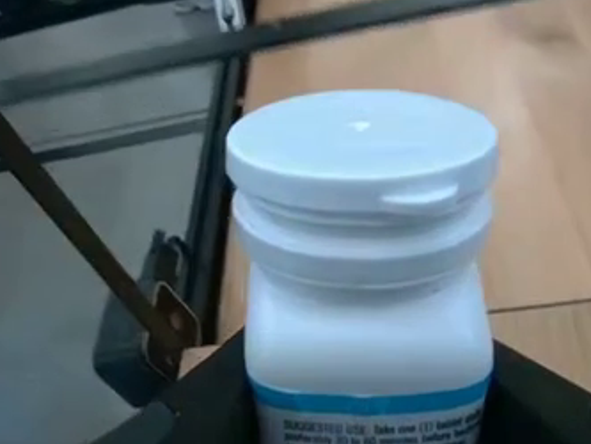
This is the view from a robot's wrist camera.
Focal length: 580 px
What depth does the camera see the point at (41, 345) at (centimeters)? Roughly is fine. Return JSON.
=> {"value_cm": 146}
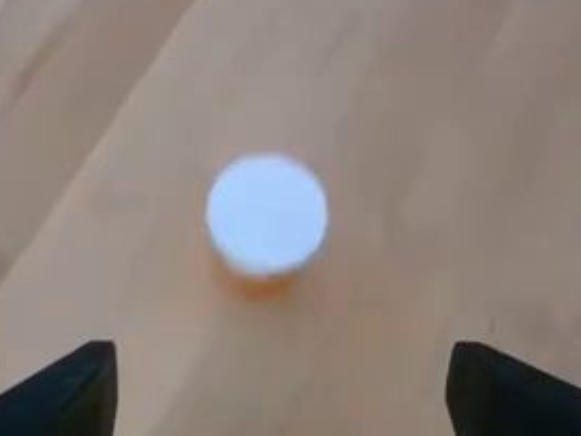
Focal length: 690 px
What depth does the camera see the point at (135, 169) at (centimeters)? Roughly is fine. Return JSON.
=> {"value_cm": 32}
